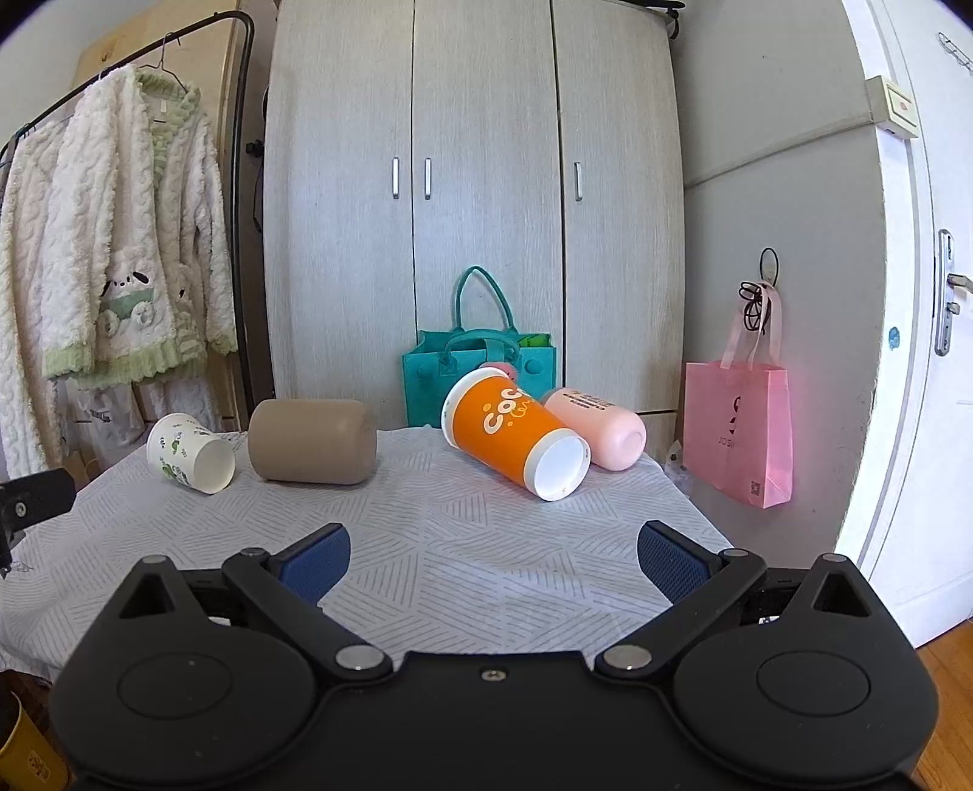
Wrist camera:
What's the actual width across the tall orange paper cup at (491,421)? My estimate is 6.8 cm.
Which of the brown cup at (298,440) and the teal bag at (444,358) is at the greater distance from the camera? The teal bag is deeper.
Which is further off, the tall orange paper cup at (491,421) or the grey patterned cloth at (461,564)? The tall orange paper cup, by depth.
